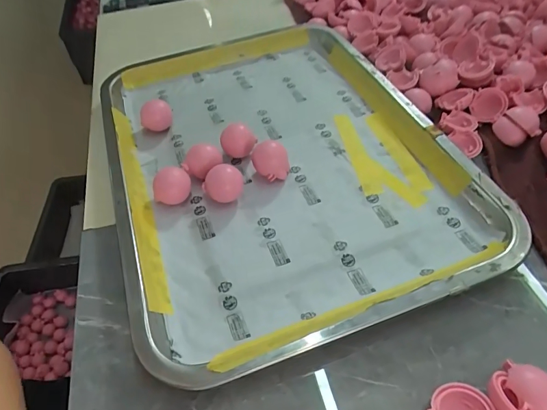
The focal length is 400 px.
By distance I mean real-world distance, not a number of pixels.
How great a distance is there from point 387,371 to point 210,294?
4.70 inches

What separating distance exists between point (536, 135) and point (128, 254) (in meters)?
0.33

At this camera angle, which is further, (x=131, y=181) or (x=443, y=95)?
(x=443, y=95)

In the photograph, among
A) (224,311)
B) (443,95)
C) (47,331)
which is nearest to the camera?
(224,311)

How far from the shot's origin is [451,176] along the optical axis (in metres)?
0.31

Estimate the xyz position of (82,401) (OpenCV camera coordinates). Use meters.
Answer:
(-0.109, 0.112, 0.229)

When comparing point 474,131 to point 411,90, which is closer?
point 474,131

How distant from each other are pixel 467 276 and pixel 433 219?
6.4 centimetres

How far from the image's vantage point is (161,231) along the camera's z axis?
1.011 ft

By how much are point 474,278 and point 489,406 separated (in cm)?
7.2

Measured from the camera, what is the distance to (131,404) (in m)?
0.23

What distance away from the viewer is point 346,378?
0.758 ft

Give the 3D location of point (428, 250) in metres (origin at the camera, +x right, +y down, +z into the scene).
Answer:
(0.108, 0.032, 0.279)

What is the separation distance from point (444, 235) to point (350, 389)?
0.13m

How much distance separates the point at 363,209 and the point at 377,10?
0.31 meters

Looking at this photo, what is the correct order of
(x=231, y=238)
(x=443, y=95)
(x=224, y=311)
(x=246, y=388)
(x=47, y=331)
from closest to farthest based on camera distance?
(x=246, y=388), (x=224, y=311), (x=231, y=238), (x=443, y=95), (x=47, y=331)

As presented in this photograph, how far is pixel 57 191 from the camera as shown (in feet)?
4.15

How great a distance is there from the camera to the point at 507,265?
24.8 centimetres

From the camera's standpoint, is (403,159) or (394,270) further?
(403,159)

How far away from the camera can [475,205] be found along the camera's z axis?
0.957ft

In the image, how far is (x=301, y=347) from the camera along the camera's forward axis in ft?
0.73

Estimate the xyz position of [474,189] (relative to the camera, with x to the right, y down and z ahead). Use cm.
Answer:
(14.6, -1.1, 29.4)

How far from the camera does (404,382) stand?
0.23 meters
